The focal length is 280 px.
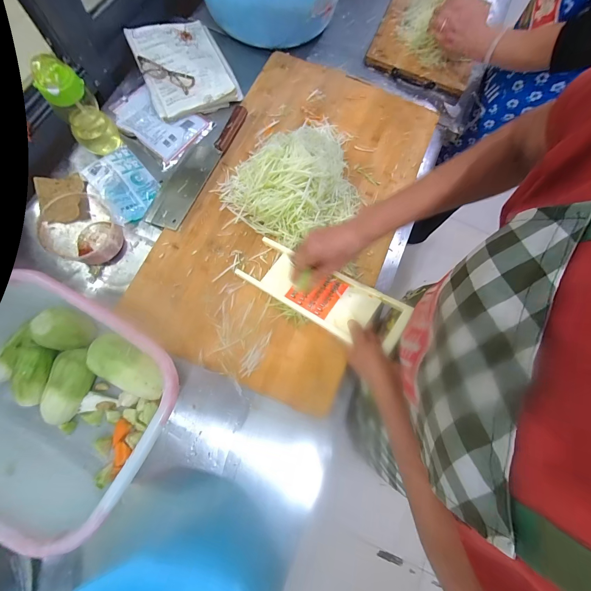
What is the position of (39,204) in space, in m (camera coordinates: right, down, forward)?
(-0.551, -0.197, 0.611)

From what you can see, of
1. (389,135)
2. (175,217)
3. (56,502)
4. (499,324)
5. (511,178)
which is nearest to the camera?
(499,324)

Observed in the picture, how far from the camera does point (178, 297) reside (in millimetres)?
568

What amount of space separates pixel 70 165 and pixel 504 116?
44.16 inches

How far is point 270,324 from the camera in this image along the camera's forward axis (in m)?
0.559

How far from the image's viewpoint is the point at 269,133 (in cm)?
66.2

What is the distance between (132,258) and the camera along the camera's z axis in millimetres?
620

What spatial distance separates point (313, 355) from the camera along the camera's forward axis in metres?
0.547

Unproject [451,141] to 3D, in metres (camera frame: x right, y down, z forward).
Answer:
(0.423, -0.416, 0.769)

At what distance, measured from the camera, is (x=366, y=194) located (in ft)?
2.087

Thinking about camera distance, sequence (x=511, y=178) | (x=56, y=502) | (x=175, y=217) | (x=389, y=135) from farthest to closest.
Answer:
(x=389, y=135)
(x=175, y=217)
(x=56, y=502)
(x=511, y=178)

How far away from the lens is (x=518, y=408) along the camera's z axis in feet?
0.527

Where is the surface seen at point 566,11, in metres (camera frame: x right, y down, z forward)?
(0.556, -0.583, 0.582)

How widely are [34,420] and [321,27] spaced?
1.115 meters

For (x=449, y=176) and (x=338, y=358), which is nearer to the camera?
(x=449, y=176)

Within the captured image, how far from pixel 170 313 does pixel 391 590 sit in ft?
6.086

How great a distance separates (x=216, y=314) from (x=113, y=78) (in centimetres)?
66.0

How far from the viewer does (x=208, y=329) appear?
1.814ft

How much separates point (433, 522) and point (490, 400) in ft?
0.671

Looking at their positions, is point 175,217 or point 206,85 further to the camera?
point 206,85

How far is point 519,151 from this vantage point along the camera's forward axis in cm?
32.4

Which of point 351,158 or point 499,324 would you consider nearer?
point 499,324

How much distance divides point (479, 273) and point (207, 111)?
29.11 inches
